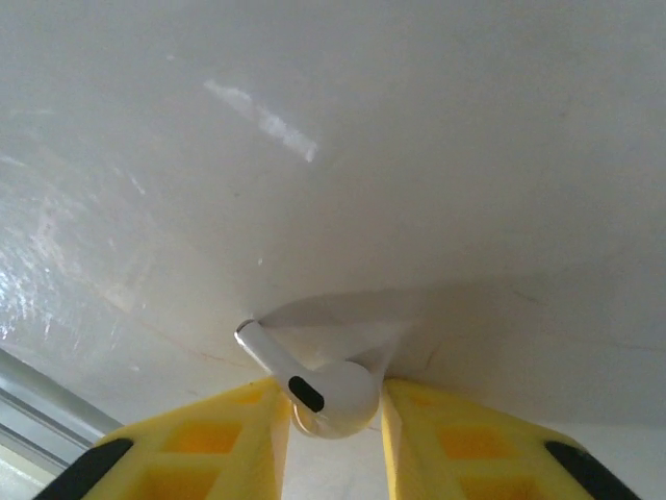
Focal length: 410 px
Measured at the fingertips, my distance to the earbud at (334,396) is 1.2cm.
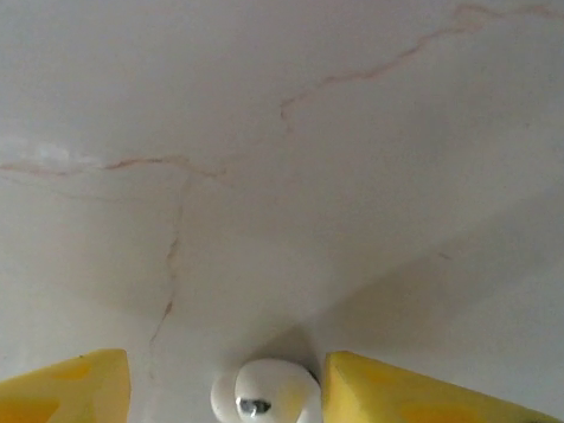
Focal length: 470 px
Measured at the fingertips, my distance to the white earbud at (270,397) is 1.3cm.
